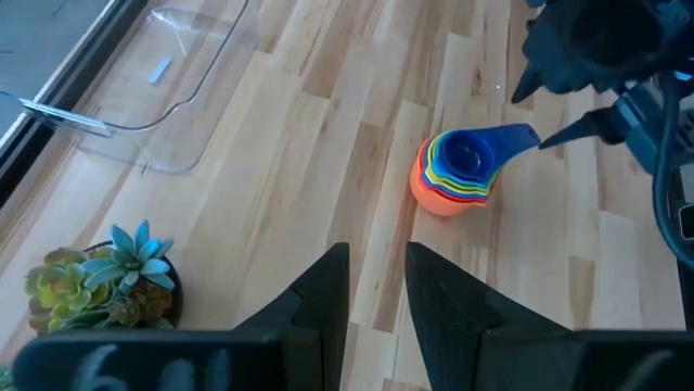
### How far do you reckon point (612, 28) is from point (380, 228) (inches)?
10.0

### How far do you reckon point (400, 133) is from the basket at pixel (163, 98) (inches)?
11.3

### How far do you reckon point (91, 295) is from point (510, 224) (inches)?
15.9

